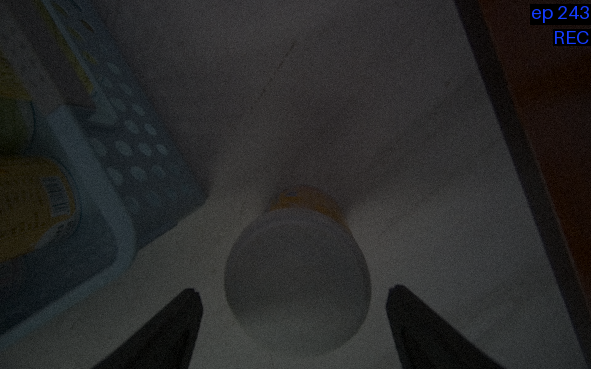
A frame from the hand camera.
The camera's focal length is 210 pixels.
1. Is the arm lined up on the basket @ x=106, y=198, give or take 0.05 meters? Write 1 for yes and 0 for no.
0
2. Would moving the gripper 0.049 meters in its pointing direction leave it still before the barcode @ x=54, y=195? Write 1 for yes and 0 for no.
1
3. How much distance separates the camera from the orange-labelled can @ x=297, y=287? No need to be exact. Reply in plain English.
Seen from the camera, the orange-labelled can @ x=297, y=287 lies at a depth of 0.09 meters.
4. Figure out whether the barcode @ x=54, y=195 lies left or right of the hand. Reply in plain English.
The barcode @ x=54, y=195 is positioned to the gripper's left.
